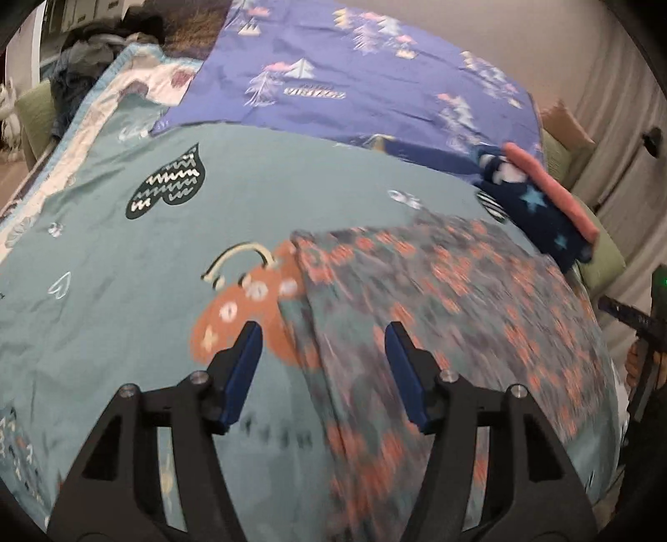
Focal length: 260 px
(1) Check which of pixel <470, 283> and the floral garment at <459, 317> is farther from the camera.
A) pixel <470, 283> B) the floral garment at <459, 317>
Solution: A) pixel <470, 283>
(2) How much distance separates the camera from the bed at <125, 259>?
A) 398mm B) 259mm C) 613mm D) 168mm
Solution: B) 259mm
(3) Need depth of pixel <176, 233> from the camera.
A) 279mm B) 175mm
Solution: A) 279mm
